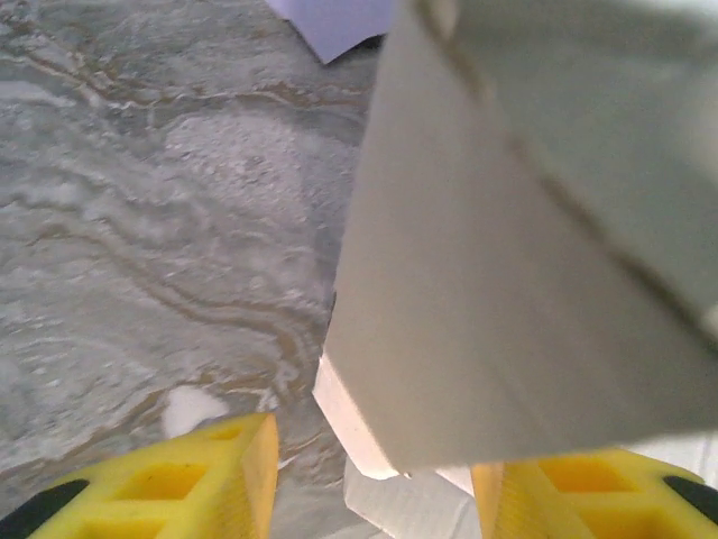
Order the spot at pixel <341, 128> and the spot at pixel <147, 268> by distance to the camera: which is closest? The spot at pixel <147, 268>.
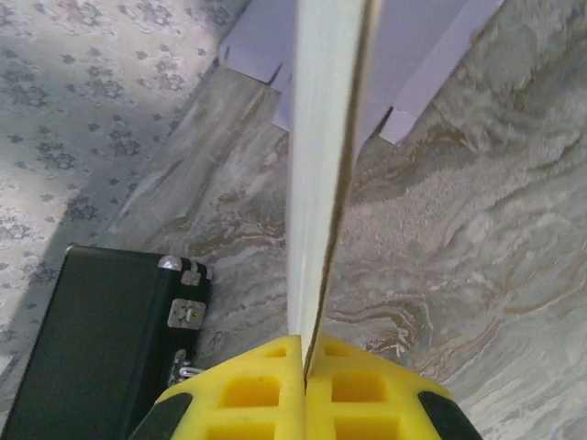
Order the spot at pixel <7, 238> and the spot at pixel <411, 217> by distance to the camera: which is closest? The spot at pixel <411, 217>.
